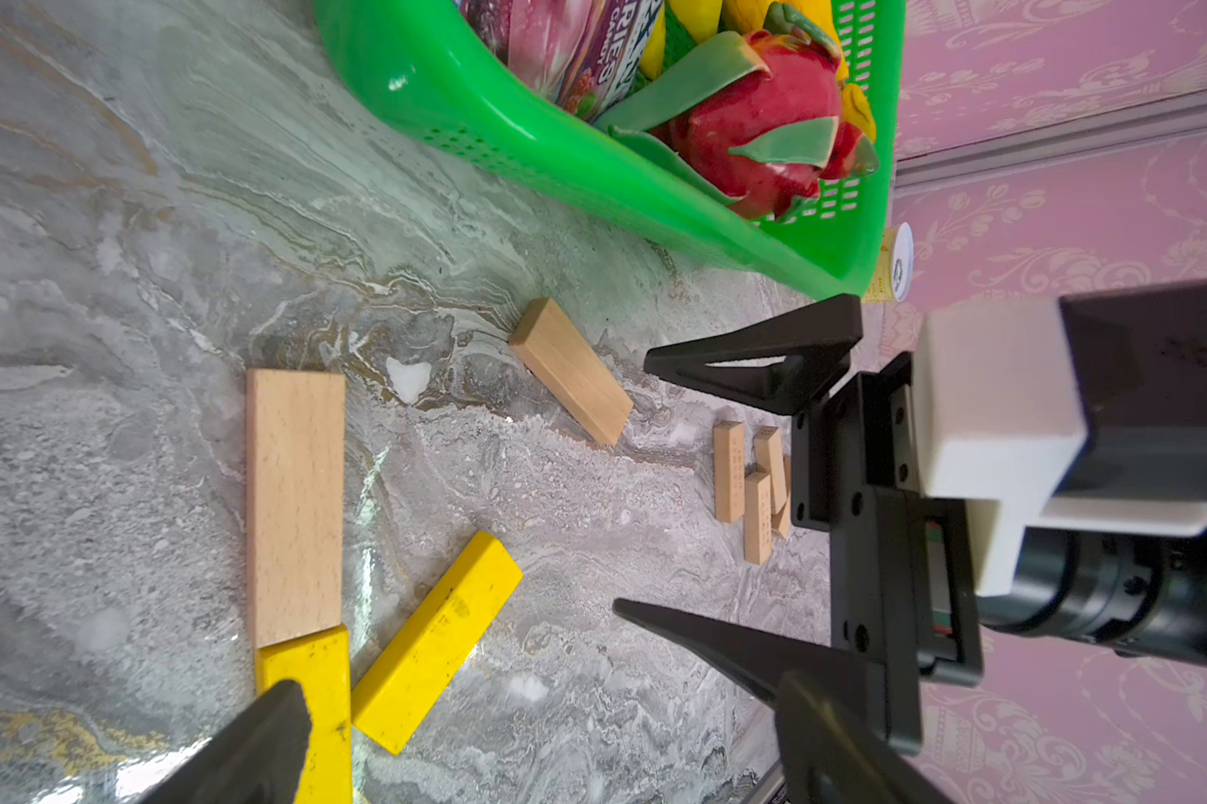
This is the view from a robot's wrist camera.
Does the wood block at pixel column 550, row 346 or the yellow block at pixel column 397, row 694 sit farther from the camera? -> Probably the wood block.
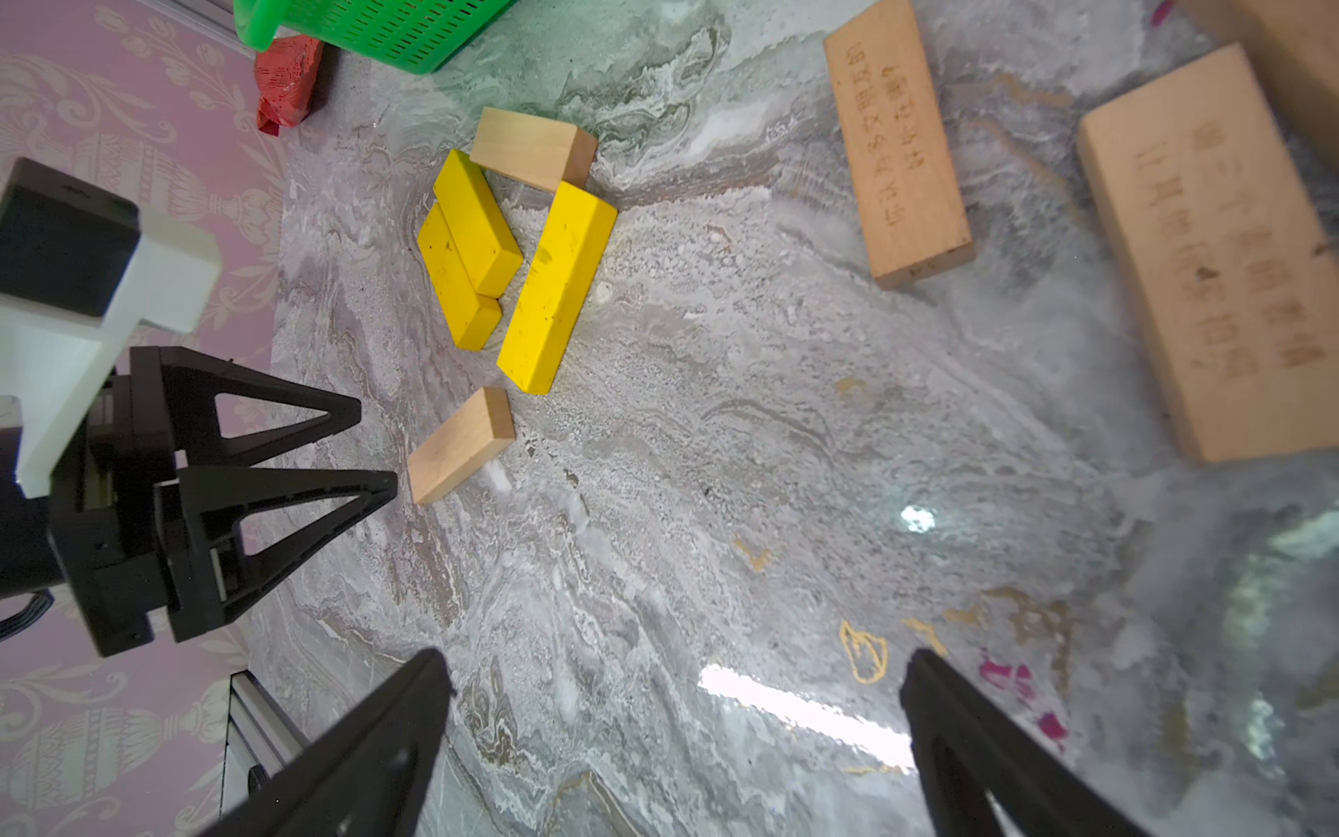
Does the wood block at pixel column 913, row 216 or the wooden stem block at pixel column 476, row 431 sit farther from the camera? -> Probably the wooden stem block.
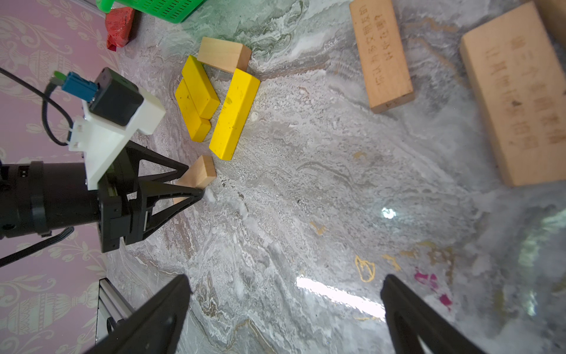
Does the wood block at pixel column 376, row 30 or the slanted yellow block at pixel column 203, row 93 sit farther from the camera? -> Probably the slanted yellow block.
